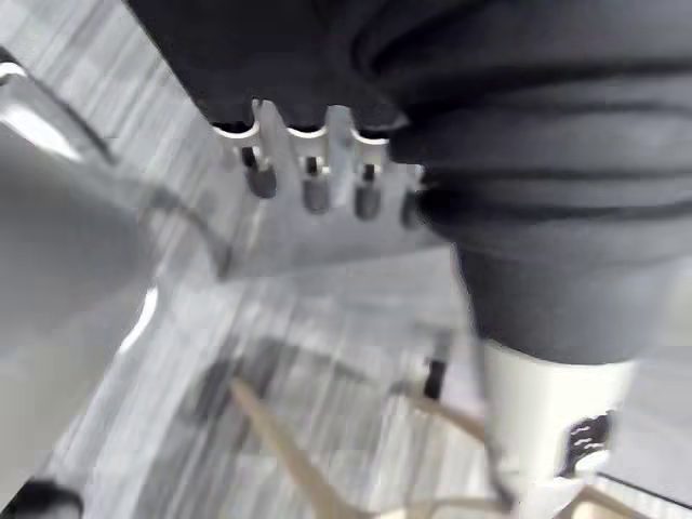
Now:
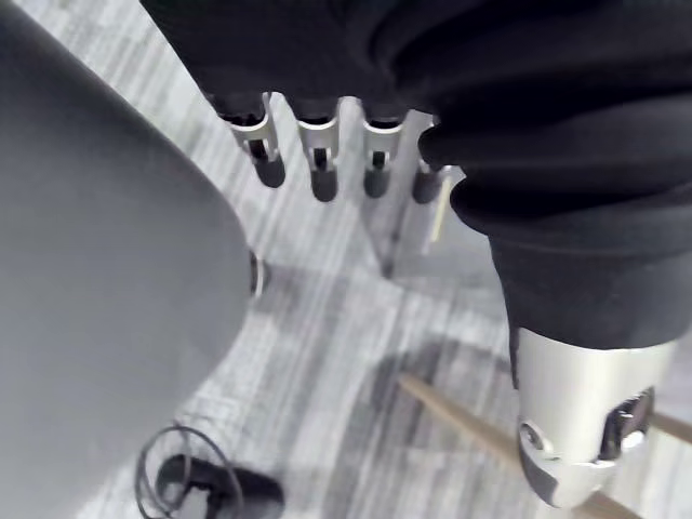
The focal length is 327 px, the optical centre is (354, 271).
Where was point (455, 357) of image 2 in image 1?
[294, 363]
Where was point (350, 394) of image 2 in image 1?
[172, 401]
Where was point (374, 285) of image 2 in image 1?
[208, 290]
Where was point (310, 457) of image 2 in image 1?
[119, 467]
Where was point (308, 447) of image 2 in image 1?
[114, 460]
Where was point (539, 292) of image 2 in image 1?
on the gripper
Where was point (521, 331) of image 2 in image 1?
on the gripper
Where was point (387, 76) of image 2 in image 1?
on the gripper
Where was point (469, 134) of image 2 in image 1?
on the gripper
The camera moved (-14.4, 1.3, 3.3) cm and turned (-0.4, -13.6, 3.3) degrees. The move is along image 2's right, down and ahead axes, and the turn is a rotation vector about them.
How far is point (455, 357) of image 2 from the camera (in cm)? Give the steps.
Match in image 1: (294, 363)
Lens distortion: small
Without the rotation = (294, 363) rotated by (0.4, 13.6, -3.3) degrees = (378, 360)
Shift in x = 378 - 455 = -77 px
Pixels from centre = 378 - 354 = 24 px
Depth = (focal length × move right - pixels from centre × move ahead) / shift = (327 × (-14.4) - 24 × 3.3) / (-77) = (-4708.8 - 79.2) / (-77) = -4788 / (-77) = 62.2 cm
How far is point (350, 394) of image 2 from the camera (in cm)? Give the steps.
Match in image 1: (172, 401)
Lens distortion: small
Without the rotation = (172, 401) rotated by (0.4, 13.6, -3.3) degrees = (270, 394)
Shift in x = 270 - 350 = -80 px
Pixels from centre = 270 - 354 = -84 px
Depth = (focal length × move right - pixels from centre × move ahead) / shift = (327 × (-14.4) - (-84) × 3.3) / (-80) = (-4708.8 - (-277.2)) / (-80) = -4431.6 / (-80) = 55.4 cm
